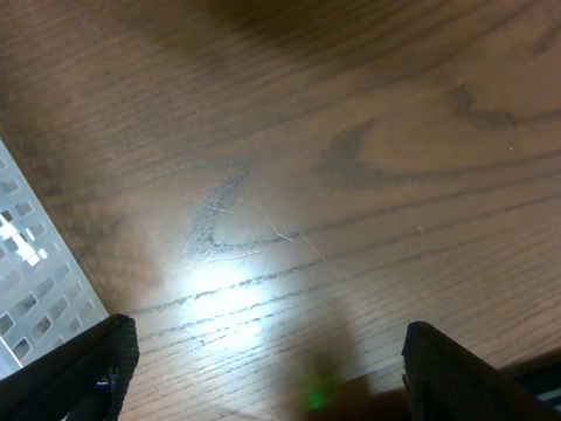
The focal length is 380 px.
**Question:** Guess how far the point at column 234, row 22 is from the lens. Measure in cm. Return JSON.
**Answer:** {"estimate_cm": 20.2}

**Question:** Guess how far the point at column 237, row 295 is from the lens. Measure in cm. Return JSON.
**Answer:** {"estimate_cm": 24.5}

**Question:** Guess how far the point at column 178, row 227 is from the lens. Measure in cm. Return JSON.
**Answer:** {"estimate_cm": 23.0}

